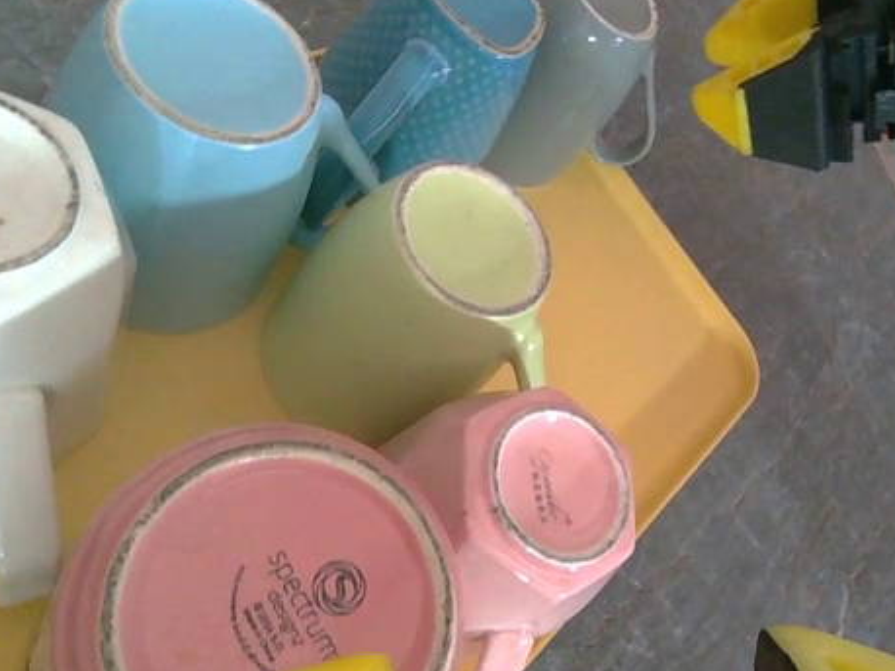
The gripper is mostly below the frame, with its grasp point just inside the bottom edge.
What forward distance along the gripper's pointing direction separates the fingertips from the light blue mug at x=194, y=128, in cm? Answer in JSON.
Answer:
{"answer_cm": 14.2}
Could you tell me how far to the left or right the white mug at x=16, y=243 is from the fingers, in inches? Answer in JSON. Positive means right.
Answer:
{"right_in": -4.7}
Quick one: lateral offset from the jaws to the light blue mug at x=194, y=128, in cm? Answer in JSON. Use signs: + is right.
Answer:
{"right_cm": -10.2}
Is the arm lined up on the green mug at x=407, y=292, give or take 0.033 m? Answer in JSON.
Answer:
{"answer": false}
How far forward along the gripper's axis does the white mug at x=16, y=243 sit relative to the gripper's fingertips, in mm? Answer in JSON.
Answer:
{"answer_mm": 88}
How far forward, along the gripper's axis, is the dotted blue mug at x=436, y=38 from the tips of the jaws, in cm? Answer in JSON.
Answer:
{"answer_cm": 23.7}
